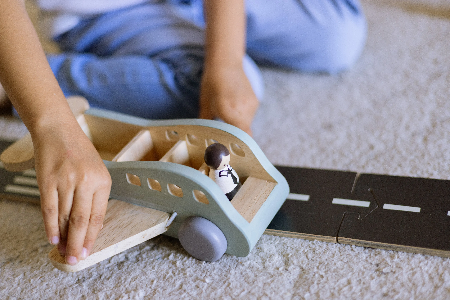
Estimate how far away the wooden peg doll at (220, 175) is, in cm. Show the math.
Edge pixels: (210, 144), (231, 200)
Real size ~ 7.5 cm
Apparent size = sqrt((231 - 210)**2 + (200 - 144)**2) = 60 px
Focal length ~ 380 px
Depth = focal length * real size / apparent size = 380 * 7.5 / 60 = 47.5 cm
